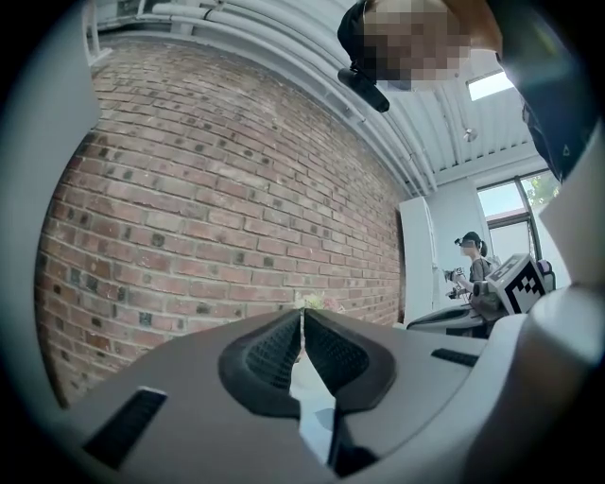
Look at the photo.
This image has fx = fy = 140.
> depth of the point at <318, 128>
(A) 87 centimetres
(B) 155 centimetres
A
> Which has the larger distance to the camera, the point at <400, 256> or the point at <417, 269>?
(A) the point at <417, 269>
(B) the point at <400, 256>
B
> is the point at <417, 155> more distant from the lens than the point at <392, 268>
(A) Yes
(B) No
A
